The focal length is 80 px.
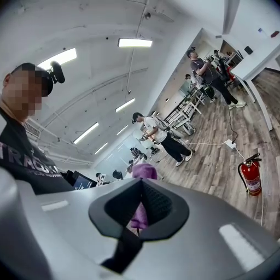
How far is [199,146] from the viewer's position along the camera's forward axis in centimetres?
165.3

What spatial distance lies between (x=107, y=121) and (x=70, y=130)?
237.1cm

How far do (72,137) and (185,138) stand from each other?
5043mm

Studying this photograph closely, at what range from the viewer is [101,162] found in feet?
18.16

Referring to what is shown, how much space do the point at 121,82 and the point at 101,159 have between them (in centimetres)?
499.2

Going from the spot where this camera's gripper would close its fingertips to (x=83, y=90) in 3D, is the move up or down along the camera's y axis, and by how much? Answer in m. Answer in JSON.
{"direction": "up", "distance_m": 1.615}

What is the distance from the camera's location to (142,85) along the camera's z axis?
429.6 cm

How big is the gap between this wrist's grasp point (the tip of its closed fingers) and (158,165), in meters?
3.07

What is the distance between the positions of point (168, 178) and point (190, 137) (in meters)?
1.59

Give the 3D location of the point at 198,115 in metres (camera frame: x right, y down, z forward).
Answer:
(2.767, -1.176, 3.336)

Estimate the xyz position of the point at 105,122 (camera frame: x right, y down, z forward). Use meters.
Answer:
(-2.200, -1.099, 5.049)

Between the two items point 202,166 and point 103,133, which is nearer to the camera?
point 202,166

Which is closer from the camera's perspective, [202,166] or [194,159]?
[202,166]

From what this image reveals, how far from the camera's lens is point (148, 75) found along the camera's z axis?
3.70 meters

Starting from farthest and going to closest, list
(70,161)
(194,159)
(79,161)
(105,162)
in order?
(105,162), (79,161), (70,161), (194,159)

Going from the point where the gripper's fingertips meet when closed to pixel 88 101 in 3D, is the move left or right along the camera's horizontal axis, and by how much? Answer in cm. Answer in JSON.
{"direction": "left", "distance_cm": 204.1}

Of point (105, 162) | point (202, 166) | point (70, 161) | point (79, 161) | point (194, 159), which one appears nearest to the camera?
point (202, 166)

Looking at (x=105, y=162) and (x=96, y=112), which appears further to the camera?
(x=105, y=162)

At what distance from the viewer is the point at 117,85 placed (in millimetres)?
3276

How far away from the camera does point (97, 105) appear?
3.42 metres

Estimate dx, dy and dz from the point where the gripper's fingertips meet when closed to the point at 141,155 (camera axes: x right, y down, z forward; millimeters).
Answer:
(79, 577, 3180)

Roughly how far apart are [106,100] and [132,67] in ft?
6.17

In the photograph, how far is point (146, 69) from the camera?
11.090ft

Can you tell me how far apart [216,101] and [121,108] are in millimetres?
4102

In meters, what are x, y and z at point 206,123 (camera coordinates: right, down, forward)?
(2.027, -0.484, 2.081)

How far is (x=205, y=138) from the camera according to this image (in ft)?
5.34

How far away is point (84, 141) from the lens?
14.803ft
